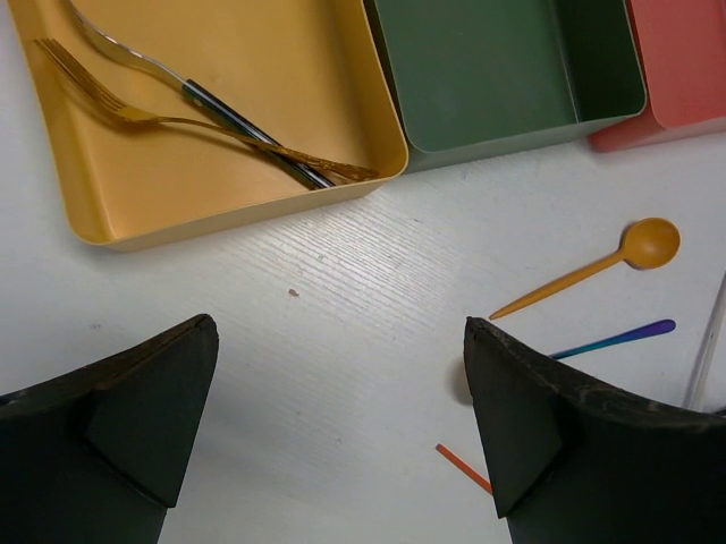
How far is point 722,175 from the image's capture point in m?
0.397

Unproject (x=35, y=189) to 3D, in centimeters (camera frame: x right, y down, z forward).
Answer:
(-19.0, -5.2, 26.3)

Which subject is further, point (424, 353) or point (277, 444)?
point (424, 353)

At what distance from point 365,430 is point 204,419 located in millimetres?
107

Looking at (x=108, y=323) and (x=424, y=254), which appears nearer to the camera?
(x=108, y=323)

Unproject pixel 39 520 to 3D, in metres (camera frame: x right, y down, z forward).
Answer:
(-0.051, 0.039, 0.071)

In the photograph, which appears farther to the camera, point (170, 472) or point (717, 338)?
point (717, 338)

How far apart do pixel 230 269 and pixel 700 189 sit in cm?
40.6

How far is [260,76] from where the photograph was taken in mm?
295

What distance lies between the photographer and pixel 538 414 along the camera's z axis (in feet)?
0.287

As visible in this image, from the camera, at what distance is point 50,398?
79 millimetres

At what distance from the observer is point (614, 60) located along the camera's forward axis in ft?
1.039

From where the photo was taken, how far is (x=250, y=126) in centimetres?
28.2

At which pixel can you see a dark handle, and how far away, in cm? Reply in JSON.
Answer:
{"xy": [227, 113], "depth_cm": 27.8}

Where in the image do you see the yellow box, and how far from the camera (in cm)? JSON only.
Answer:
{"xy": [238, 193], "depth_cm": 28.9}

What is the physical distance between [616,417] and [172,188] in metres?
0.274

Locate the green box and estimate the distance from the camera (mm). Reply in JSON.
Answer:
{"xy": [499, 125], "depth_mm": 339}

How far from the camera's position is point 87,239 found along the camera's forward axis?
226mm

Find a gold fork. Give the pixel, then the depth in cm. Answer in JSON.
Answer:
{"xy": [125, 110], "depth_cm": 26.9}

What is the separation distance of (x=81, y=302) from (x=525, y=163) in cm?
32.6

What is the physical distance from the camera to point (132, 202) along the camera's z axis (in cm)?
27.3
